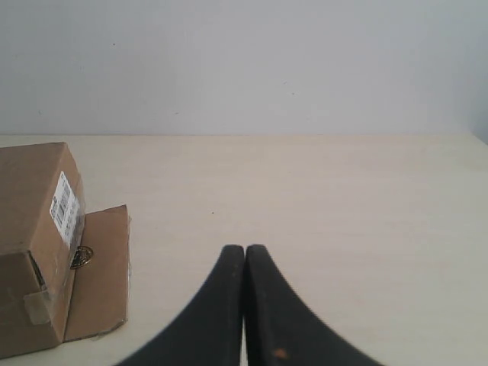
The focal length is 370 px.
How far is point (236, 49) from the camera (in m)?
0.587
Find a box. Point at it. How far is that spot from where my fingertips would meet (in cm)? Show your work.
Where the fingertips would meet: at (241, 268), depth ≈ 12.0 cm
Box: at (43, 219), depth ≈ 30.0 cm
Ahead = object depth − fingertip depth = 30.0 − 12.0 = 18.0 cm
Right of the fingertips ≈ -15.8 cm
Down from the fingertips ≈ 0.8 cm
Straight-line distance = √(ahead² + right² + down²) = √(18.0² + (-15.8)² + 0.8²) = 24.0 cm
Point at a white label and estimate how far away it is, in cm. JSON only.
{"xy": [65, 205], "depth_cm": 35.9}
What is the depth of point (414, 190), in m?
0.523
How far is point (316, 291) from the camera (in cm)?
36.5
